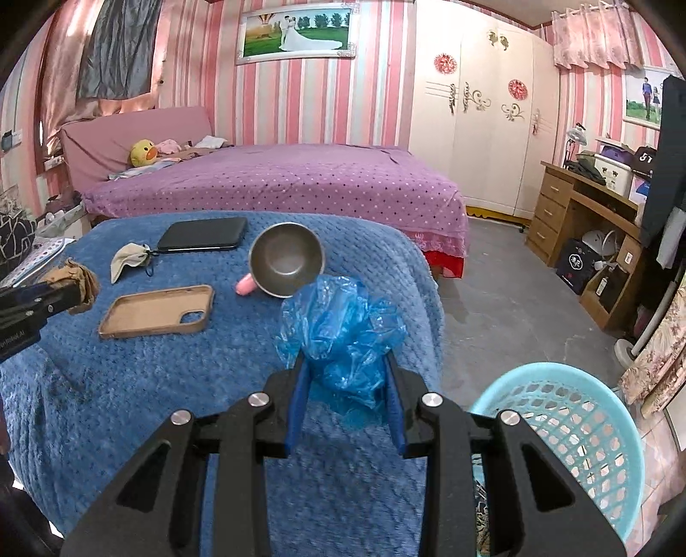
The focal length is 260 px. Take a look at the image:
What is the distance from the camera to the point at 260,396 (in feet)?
0.249

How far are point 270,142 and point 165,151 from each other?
4.138ft

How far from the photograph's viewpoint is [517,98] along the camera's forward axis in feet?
5.278

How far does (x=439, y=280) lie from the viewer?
128.5cm

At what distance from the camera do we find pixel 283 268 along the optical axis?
319 mm

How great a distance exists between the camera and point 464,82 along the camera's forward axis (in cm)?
163.0

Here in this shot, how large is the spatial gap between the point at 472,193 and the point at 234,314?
8.221ft

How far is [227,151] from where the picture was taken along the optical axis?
74.50 inches

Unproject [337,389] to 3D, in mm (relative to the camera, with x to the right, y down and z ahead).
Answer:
(-3, 42, 98)

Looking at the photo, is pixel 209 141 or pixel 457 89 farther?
pixel 209 141

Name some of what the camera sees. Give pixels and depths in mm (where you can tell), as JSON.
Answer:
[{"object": "crumpled blue plastic bag", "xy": [343, 334], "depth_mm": 103}, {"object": "tan phone case", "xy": [158, 311], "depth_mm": 248}, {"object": "wooden desk", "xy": [587, 223]}, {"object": "light blue mesh basket", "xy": [570, 420]}]

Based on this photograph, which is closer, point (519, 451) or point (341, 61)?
point (519, 451)

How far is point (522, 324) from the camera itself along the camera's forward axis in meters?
1.015

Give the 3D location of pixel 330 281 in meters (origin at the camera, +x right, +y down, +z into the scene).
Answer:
(-0.006, 0.000, 0.123)

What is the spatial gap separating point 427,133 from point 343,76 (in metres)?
1.162

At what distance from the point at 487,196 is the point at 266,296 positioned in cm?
254.5

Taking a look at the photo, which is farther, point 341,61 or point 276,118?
point 276,118

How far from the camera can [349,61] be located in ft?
6.768
